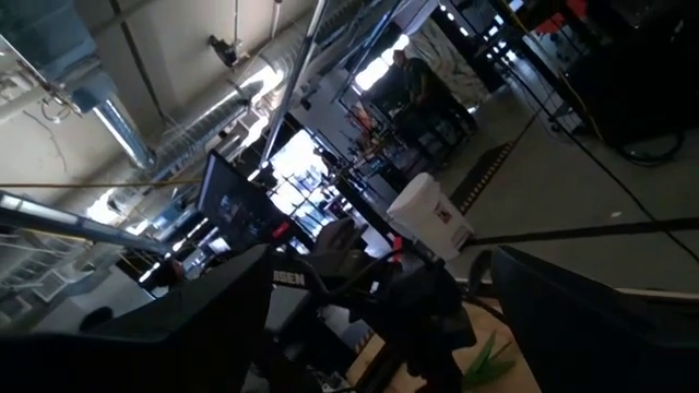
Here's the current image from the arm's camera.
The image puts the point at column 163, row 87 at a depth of 3.79 m.
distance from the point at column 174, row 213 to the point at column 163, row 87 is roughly 1.75 m
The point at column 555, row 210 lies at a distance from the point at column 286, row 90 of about 3.72 m.
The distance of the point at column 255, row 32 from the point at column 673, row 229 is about 4.41 m.
